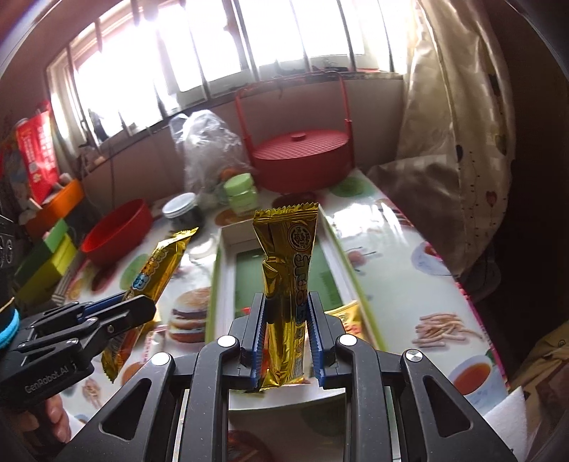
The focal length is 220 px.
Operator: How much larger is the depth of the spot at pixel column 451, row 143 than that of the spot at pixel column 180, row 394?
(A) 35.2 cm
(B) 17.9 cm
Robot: (A)
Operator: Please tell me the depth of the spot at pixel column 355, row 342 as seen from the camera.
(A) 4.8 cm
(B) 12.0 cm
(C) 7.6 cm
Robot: (C)
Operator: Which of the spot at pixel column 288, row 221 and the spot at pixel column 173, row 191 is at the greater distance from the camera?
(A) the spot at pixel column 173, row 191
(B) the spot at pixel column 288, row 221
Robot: (A)
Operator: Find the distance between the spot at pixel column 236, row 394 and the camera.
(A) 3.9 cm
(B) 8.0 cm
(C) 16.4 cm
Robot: (C)
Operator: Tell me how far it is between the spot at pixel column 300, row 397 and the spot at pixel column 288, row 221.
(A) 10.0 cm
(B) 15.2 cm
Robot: (B)
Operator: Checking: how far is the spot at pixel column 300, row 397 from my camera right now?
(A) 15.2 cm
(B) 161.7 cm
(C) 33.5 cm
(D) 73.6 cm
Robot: (A)
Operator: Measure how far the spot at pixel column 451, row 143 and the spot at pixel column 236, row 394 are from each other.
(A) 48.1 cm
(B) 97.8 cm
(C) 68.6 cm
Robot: (C)
